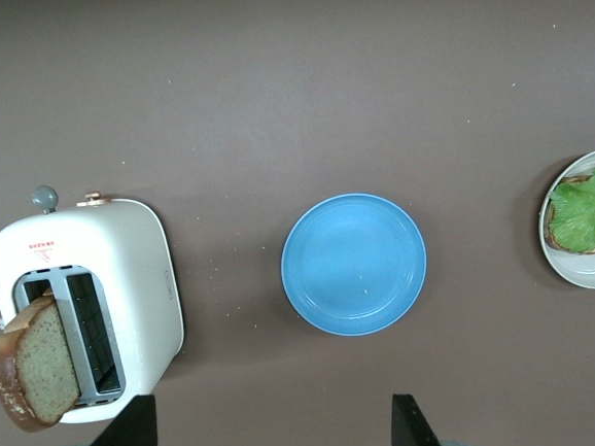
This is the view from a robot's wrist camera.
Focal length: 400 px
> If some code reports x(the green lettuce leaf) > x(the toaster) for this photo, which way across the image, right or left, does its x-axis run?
Right.
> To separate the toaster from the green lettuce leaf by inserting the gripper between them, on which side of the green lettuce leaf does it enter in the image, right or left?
Left.
